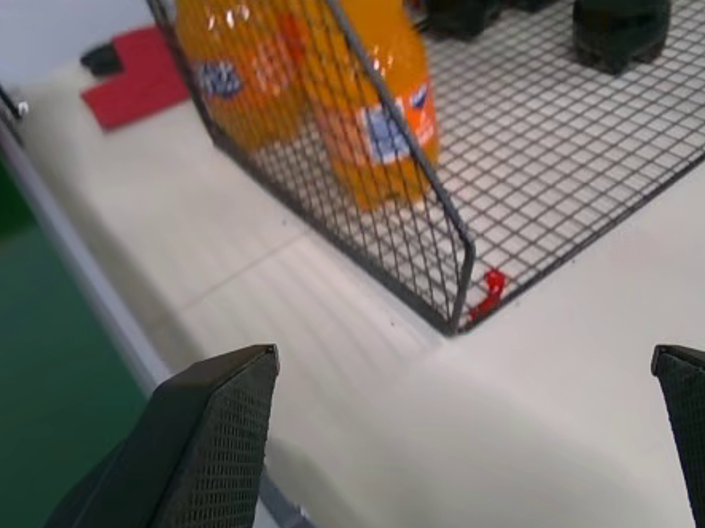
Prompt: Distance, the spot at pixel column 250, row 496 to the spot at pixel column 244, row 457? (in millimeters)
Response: That's roughly 7 millimeters.

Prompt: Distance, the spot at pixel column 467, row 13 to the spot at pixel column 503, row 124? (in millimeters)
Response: That's roughly 114 millimeters.

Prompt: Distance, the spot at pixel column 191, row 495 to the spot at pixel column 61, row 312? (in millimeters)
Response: That's roughly 179 millimeters.

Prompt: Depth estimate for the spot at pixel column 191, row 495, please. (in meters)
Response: The camera is 0.07 meters from the spot at pixel column 191, row 495.

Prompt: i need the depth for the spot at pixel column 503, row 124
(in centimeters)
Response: Roughly 38 centimeters from the viewpoint.

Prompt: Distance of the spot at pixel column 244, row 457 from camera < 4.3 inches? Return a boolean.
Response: true

